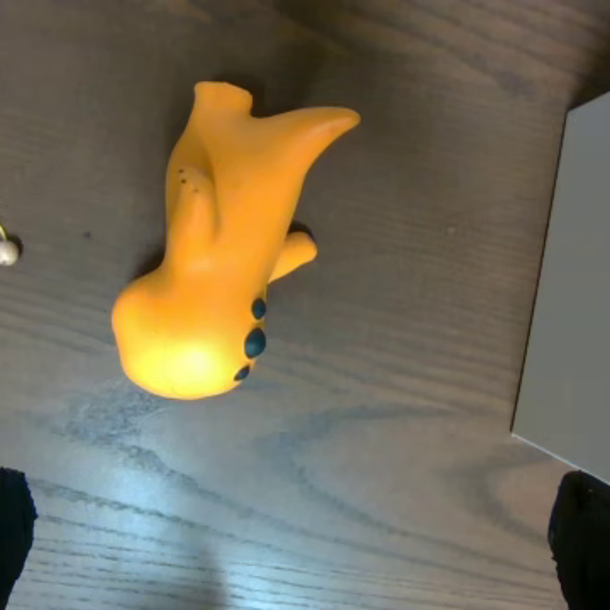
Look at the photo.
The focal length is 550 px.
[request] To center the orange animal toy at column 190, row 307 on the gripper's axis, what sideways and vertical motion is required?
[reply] Shift 0.038 meters to the left and 0.028 meters down.
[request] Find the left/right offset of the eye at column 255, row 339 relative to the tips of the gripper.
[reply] Maybe 0.012 meters to the left.
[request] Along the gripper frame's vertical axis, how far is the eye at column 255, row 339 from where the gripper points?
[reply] The gripper's vertical error to the eye at column 255, row 339, expressed in its own frame, is 0.044 meters down.
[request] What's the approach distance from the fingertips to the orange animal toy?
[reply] Roughly 0.132 meters ahead of the tips.
